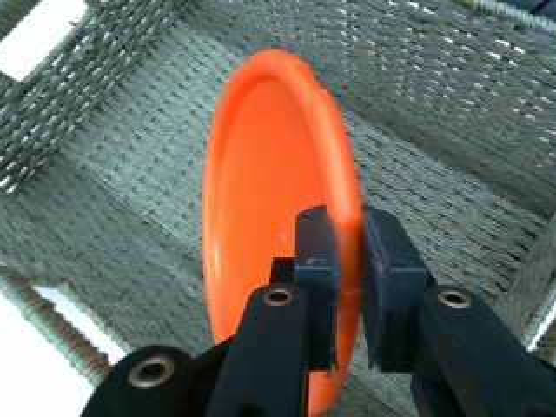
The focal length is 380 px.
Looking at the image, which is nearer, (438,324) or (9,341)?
(438,324)

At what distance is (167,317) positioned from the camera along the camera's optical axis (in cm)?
29.1

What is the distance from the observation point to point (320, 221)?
9.3cm

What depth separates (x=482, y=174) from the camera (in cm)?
26.9

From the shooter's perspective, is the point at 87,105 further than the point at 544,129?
Yes

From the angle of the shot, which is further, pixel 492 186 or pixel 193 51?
pixel 193 51

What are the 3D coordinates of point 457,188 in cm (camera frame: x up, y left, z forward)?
(1.5, -13.3, 27.0)

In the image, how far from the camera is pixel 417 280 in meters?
0.069

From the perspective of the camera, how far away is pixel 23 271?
0.717 feet

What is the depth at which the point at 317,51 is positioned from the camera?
0.311 meters

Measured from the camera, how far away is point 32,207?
0.344 metres

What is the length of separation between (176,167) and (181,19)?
0.154m

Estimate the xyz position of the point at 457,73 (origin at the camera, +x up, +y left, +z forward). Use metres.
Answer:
(0.086, -0.114, 0.231)

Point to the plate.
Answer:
[273,209]

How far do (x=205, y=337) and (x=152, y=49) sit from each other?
269 millimetres

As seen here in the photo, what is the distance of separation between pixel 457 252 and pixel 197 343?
198mm

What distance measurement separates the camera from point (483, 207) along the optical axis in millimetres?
262

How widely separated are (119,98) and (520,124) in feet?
1.089
